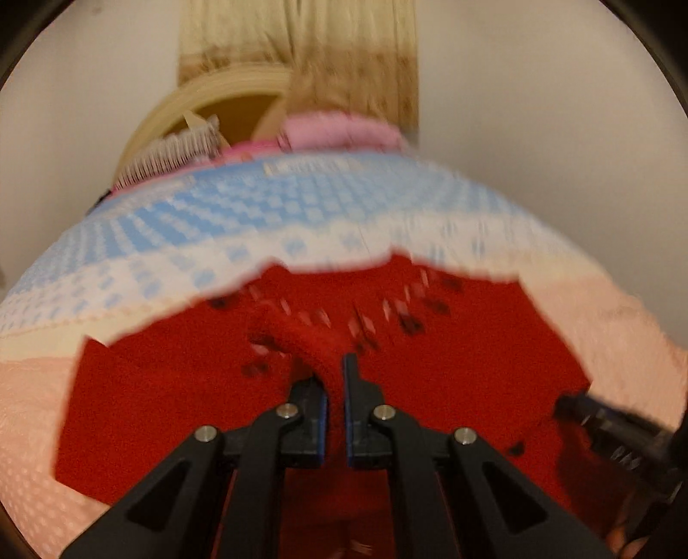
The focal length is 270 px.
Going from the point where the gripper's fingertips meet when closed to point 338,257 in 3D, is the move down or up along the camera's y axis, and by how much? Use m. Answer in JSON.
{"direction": "up", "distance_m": 0.080}

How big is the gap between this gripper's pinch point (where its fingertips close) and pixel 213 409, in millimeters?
104

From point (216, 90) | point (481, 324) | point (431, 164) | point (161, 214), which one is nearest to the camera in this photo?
point (481, 324)

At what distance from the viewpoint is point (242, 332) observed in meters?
0.223

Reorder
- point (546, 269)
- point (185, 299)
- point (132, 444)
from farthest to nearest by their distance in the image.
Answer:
point (546, 269) > point (185, 299) > point (132, 444)

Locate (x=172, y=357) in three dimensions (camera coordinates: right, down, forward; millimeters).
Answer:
(-145, 55, 196)

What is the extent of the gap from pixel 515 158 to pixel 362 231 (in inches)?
59.93

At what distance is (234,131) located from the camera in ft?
4.028

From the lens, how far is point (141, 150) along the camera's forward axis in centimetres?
102.0

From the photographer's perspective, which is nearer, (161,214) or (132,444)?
(132,444)

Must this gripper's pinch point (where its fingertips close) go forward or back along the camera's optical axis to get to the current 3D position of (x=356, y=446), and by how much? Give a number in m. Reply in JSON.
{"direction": "back", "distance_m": 0.065}

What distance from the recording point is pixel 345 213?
43.9cm

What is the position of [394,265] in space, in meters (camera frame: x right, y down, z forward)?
(0.065, -0.033, 0.292)

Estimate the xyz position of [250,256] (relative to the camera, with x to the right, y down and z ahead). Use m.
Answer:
(-0.108, -0.049, 0.319)

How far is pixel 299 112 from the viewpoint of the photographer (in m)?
1.226

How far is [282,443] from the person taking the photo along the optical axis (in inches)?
2.60

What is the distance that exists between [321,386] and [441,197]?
0.553 meters

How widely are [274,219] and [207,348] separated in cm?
28.1

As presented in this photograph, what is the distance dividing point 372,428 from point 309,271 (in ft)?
0.763

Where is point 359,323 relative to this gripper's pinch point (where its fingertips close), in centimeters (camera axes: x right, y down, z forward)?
(2.0, -1.0, 10.1)

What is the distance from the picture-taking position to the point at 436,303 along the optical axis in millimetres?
248

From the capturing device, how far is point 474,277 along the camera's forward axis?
0.925ft

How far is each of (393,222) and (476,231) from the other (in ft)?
0.470

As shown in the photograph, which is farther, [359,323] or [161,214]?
[161,214]

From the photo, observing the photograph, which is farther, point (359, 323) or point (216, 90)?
point (216, 90)

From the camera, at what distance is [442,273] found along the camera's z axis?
28.8cm

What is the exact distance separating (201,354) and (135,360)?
2.92 inches
